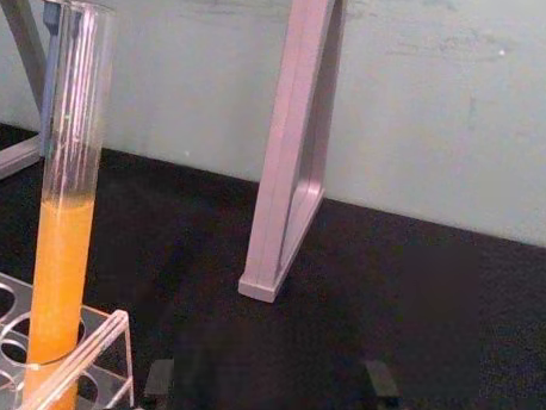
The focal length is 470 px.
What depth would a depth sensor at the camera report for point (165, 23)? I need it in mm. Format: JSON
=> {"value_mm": 437}
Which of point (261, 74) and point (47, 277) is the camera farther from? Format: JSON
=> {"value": "point (261, 74)"}
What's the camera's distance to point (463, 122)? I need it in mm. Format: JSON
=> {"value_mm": 403}
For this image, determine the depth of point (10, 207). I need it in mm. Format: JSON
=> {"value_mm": 375}
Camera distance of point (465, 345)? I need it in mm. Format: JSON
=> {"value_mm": 298}
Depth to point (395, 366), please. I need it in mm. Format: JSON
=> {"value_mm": 274}
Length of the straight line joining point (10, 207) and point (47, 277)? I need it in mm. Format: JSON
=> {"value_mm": 253}
